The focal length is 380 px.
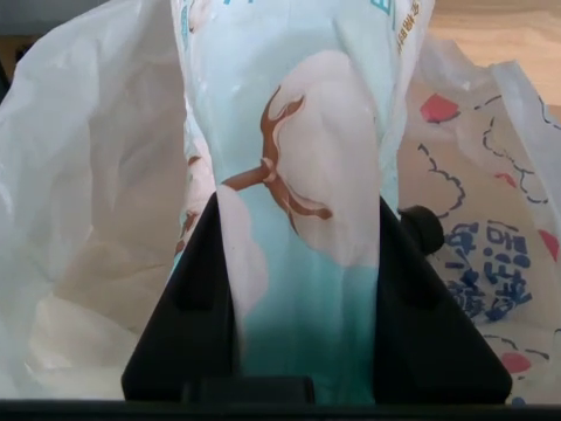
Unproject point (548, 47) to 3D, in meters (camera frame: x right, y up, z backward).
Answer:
(0.304, 0.185, -0.448)

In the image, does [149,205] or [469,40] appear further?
[469,40]

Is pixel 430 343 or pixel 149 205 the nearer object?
pixel 430 343

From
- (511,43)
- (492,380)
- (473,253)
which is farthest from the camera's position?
(511,43)

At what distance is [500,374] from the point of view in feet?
0.216

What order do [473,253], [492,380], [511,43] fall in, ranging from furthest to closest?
1. [511,43]
2. [473,253]
3. [492,380]

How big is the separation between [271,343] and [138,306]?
0.170m

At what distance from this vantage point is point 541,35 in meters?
0.444

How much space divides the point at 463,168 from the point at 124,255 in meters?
0.242

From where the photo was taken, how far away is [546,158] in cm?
17.6

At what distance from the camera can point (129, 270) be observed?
0.821 feet

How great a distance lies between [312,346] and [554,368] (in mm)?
126

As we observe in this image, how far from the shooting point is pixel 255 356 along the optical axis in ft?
0.266

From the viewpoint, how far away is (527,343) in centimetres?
17.6

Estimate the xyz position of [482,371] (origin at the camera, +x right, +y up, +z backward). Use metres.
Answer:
(0.034, -0.027, -0.066)

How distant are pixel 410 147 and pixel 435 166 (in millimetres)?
24

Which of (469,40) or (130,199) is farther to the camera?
(469,40)

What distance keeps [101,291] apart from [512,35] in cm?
50.2

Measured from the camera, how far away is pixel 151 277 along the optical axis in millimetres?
246

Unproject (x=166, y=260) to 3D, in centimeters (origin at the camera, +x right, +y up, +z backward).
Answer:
(-7.6, -3.4, -25.7)

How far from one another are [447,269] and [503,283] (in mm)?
30

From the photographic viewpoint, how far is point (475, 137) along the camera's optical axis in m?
0.264

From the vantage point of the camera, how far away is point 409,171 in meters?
0.304
